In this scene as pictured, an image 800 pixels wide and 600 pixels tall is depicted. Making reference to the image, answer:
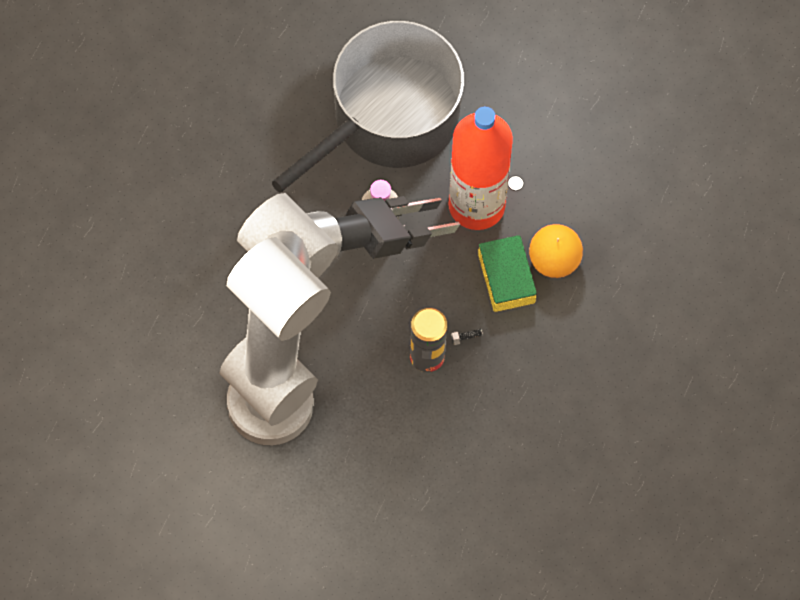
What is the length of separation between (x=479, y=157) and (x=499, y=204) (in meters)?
0.18

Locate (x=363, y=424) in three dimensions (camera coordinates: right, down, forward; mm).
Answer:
(-55, 187, 4770)

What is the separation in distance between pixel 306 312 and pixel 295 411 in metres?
0.38

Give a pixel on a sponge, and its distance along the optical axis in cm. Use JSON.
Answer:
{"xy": [507, 273], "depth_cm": 482.7}

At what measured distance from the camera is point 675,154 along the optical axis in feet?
16.24

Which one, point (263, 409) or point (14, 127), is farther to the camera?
point (14, 127)

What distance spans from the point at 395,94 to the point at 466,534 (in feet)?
2.40

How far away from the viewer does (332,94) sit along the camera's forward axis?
4.98 meters

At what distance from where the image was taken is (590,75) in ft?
16.41

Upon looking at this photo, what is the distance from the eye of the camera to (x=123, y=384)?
15.712 feet

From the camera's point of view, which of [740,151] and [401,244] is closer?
[401,244]

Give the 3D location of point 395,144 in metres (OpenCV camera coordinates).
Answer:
(-0.007, -0.237, 4.850)

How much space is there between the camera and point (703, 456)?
4759 mm

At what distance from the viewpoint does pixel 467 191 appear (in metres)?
4.78

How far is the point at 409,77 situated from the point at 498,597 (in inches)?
33.82

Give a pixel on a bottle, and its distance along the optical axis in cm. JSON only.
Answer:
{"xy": [480, 169], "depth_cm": 469.2}

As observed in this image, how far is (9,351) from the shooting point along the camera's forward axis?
4.81 meters

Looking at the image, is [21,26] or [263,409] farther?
[21,26]

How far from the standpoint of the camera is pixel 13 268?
4859 millimetres
